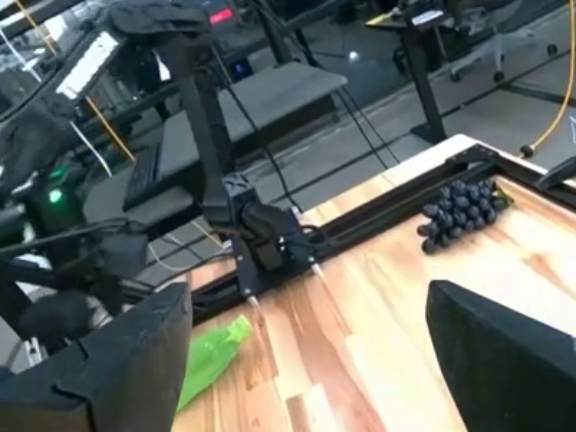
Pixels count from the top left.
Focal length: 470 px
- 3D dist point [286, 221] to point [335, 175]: 2.5m
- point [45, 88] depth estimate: 0.5m
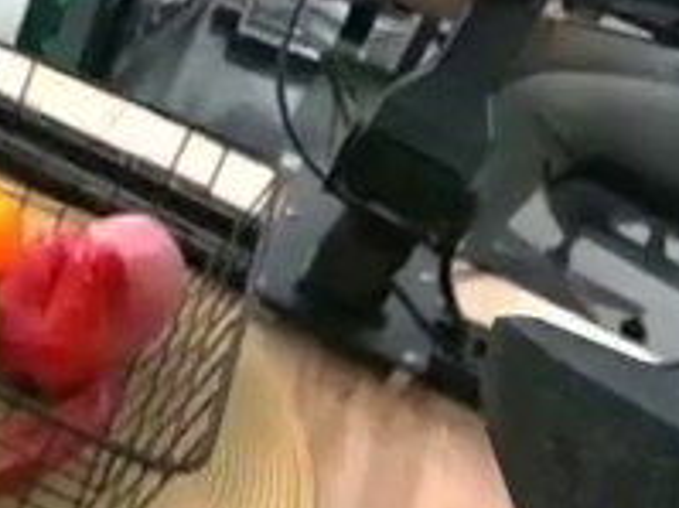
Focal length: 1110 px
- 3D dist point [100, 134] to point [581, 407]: 0.7m
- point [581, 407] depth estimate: 0.1m
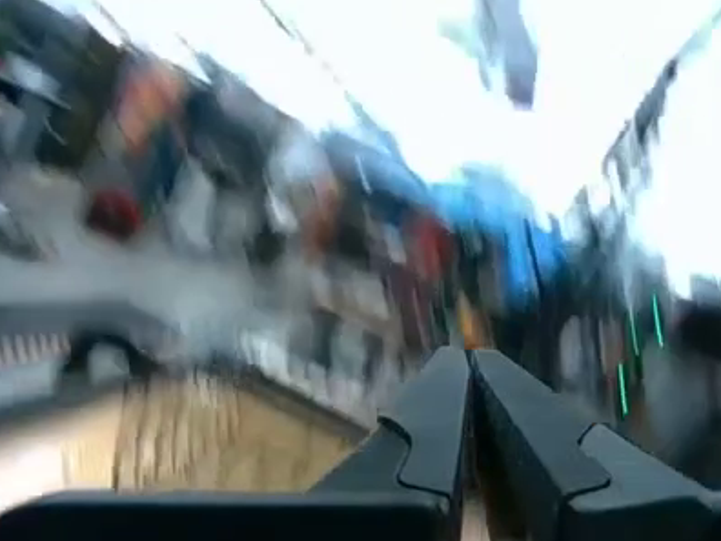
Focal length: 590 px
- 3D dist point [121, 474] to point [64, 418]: 0.1m
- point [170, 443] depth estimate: 0.6m
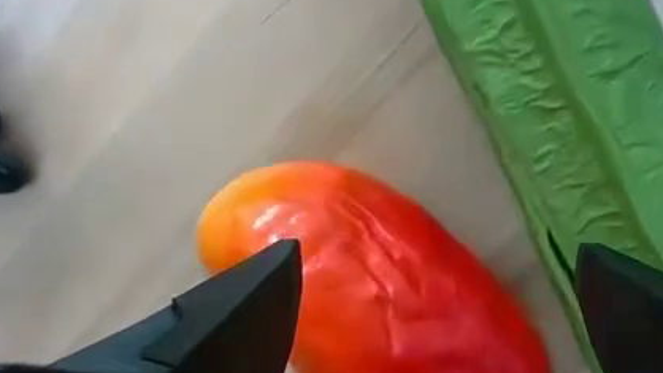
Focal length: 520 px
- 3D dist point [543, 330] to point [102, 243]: 0.2m
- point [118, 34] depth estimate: 0.2m
